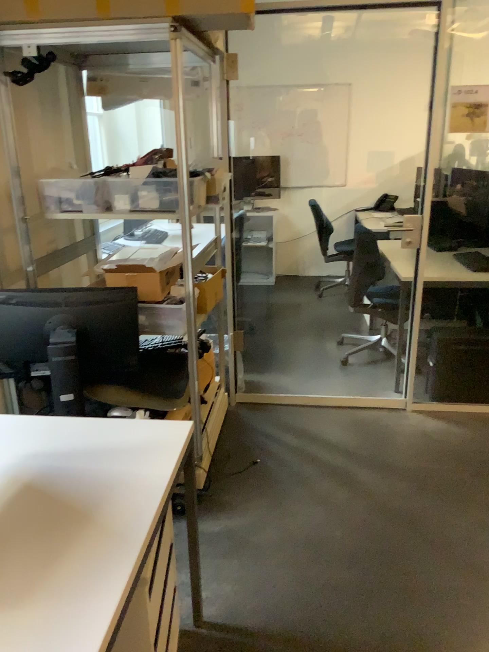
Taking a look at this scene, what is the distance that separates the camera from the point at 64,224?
8.72 feet

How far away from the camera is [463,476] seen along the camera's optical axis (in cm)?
246

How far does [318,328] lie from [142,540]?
3.41 metres

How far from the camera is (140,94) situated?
8.96 ft

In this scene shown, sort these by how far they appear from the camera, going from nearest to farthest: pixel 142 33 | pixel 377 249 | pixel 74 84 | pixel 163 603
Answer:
1. pixel 163 603
2. pixel 142 33
3. pixel 74 84
4. pixel 377 249

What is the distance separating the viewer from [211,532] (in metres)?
2.16

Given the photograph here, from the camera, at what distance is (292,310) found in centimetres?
493

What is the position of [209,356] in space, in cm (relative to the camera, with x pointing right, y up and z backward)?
(-19, -21, -298)

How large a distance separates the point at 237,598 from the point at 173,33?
6.49 feet

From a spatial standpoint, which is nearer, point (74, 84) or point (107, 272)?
point (107, 272)

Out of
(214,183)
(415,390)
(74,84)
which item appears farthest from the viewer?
(415,390)

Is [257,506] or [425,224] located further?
[425,224]

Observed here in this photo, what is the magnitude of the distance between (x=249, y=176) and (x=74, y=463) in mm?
1932

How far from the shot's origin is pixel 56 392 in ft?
6.80

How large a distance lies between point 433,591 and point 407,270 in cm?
172

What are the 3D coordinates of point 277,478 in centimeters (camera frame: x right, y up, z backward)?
(16, -74, -250)

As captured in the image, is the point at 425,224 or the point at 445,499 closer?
the point at 445,499

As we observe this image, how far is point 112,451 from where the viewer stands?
1387mm

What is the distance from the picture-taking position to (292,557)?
201 cm

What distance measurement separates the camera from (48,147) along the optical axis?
2.50 m

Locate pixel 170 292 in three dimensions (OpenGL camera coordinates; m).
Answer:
(-0.33, 0.12, -2.42)

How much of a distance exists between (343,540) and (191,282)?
1255 millimetres

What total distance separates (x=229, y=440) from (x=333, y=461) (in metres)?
0.56
